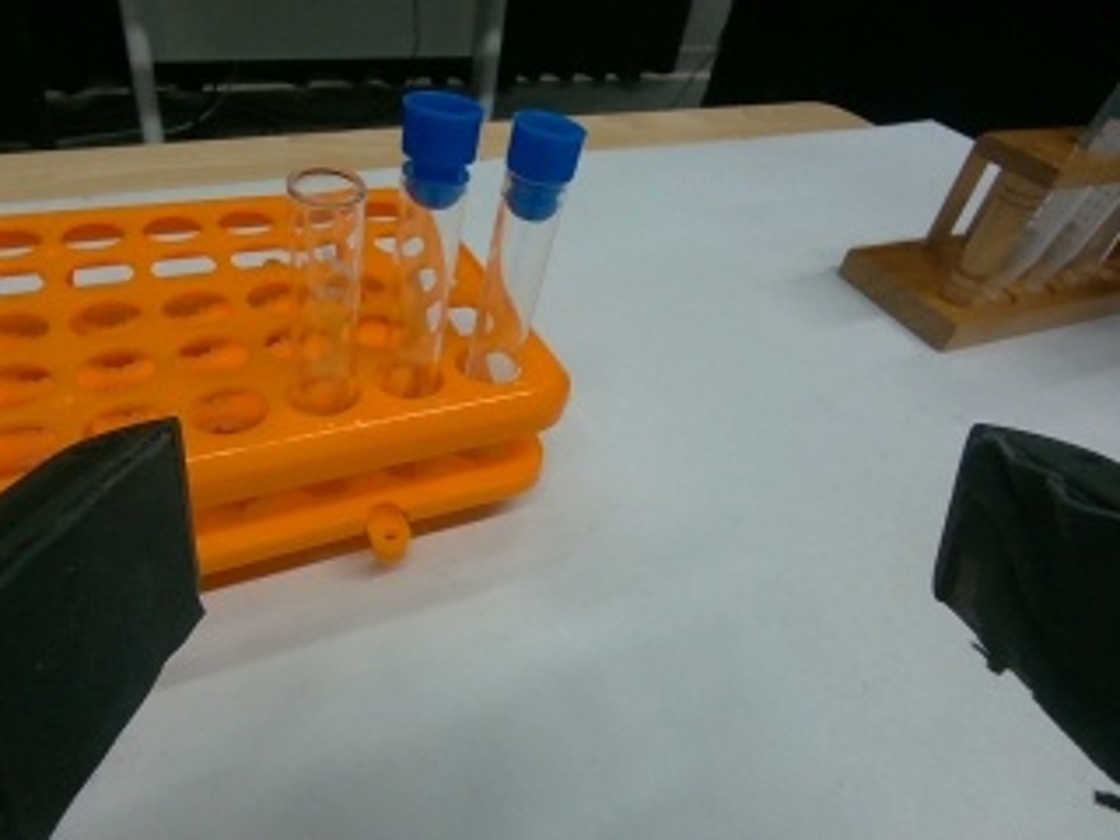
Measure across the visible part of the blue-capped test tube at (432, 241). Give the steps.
True size ≈ 7.2 cm
Endpoints: (421, 392), (444, 92)
Apparent size = √((444 - 421)² + (392 - 92)²) = 301 px
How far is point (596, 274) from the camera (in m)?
0.347
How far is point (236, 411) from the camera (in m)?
0.181
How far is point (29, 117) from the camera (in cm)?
140.9
